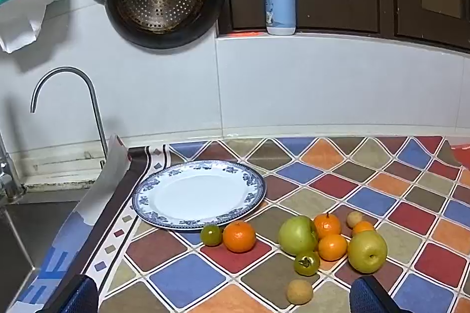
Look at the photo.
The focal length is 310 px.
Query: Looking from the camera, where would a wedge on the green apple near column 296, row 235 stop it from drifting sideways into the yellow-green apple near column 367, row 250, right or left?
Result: Right
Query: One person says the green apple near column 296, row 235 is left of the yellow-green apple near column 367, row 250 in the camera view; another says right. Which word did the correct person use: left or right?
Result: Left
